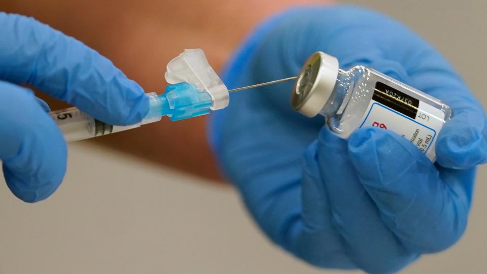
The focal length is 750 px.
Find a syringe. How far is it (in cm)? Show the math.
Position in the image: (159, 107)
Edges: (60, 128), (295, 77)
Size in pixels = sqrt((295 - 60)^2 + (128 - 77)^2) = 240 px
Real size ≈ 7.4 cm
Depth = focal length * real size / size in pixels = 750 * 7.4 / 240 = 23.1 cm
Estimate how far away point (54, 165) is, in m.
0.21
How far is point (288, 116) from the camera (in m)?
0.30
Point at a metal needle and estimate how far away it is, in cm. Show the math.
Position in the image: (263, 84)
Edges: (228, 91), (297, 77)
Size in pixels = sqrt((297 - 228)^2 + (91 - 77)^2) = 70 px
Real size ≈ 2.3 cm
Depth = focal length * real size / size in pixels = 750 * 2.3 / 70 = 24.6 cm
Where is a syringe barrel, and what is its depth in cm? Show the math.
Position in the image: (96, 127)
Edges: (59, 127), (160, 113)
Size in pixels = sqrt((160 - 59)^2 + (127 - 113)^2) = 102 px
Real size ≈ 3.1 cm
Depth = focal length * real size / size in pixels = 750 * 3.1 / 102 = 22.8 cm
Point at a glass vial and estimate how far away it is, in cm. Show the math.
Position in the image: (367, 102)
Edges: (297, 80), (443, 125)
Size in pixels = sqrt((443 - 297)^2 + (125 - 80)^2) = 153 px
Real size ≈ 4.6 cm
Depth = focal length * real size / size in pixels = 750 * 4.6 / 153 = 22.5 cm
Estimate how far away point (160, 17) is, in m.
0.33
